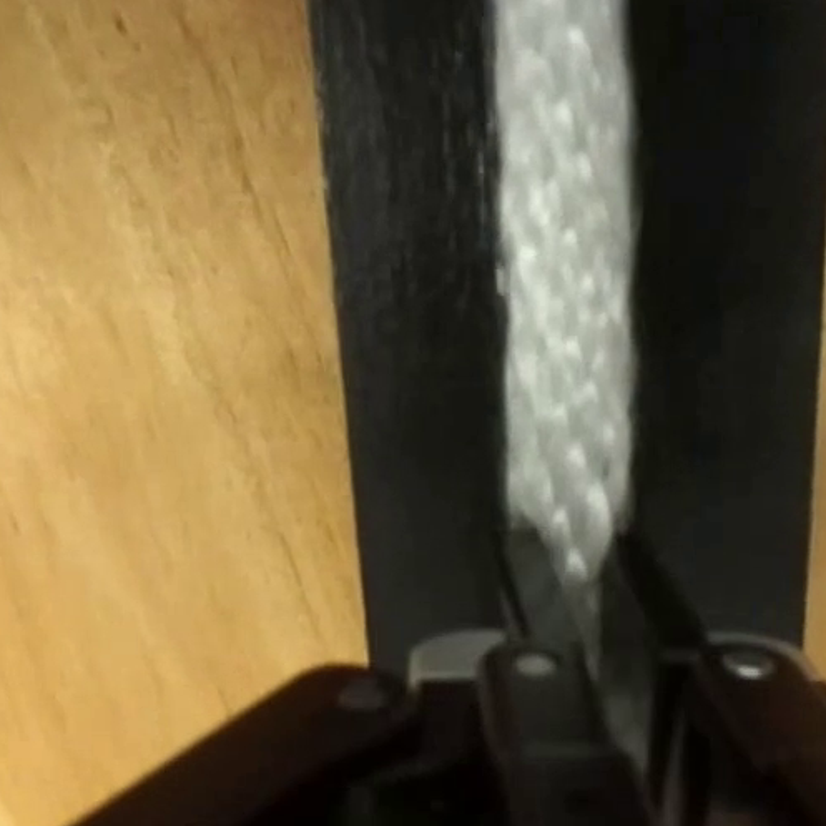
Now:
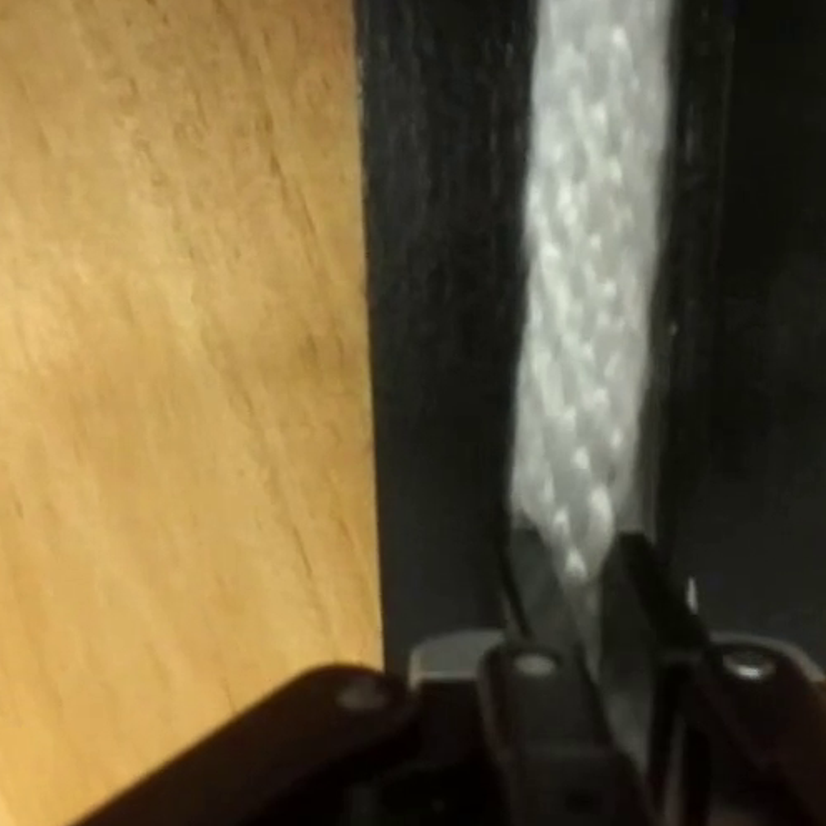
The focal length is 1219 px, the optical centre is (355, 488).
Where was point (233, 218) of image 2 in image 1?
[210, 237]
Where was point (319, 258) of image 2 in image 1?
[294, 272]
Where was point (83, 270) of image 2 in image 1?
[69, 292]
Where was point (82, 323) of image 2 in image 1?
[69, 344]
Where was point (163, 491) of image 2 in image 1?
[154, 504]
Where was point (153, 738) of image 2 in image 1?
[154, 749]
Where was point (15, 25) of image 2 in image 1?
out of view
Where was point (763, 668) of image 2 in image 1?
on the gripper
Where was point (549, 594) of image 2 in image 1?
on the gripper
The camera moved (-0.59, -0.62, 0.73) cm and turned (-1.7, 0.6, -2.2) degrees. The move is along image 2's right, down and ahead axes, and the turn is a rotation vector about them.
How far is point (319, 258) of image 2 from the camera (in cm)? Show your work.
In image 1: (294, 272)
Lens distortion: small
Corrected for the turn = (294, 272) rotated by (1.7, -0.6, 2.2) degrees = (290, 232)
Disparity in x = 290 − 319 = -29 px
Pixels from centre = 290 − 355 = -65 px
Depth = (focal length × move right − pixels from centre × move ahead) / disparity = (1219 × (-0.59) − (-65) × 0.73) / (-29) = (-719.21 − (-47.45)) / (-29) = -671.76 / (-29) = 23.2 cm
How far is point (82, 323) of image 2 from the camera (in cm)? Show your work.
In image 1: (69, 344)
Lens distortion: small
Corrected for the turn = (69, 344) rotated by (1.7, -0.6, 2.2) degrees = (61, 296)
Disparity in y = 296 − 323 = -27 px
Pixels from centre = 296 − 488 = -192 px
Depth = (focal length × move down − pixels from centre × move ahead) / disparity = (1219 × (-0.62) − (-192) × 0.73) / (-27) = (-755.78 − (-140.16)) / (-27) = -615.62 / (-27) = 22.8 cm
